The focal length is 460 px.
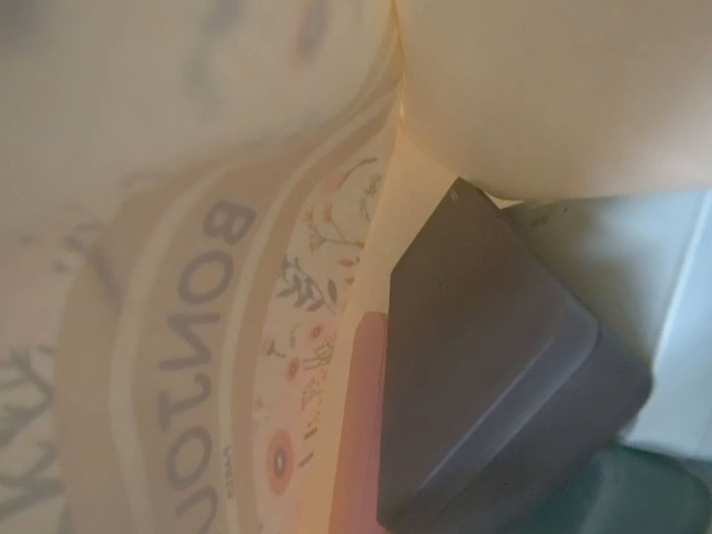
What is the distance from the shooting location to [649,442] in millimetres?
111

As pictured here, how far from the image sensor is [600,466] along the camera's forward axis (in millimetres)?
109

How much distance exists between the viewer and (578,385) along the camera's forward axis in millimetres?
101

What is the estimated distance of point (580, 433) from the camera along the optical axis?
0.347ft
